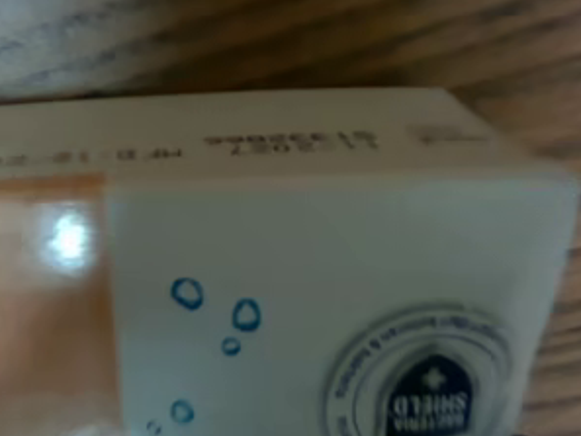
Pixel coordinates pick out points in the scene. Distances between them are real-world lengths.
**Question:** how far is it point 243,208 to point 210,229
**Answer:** Around 0.4 cm

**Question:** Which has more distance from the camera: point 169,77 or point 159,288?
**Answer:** Point 169,77

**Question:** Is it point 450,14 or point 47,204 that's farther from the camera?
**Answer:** Point 450,14

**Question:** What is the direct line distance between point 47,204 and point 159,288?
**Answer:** Around 1.4 cm

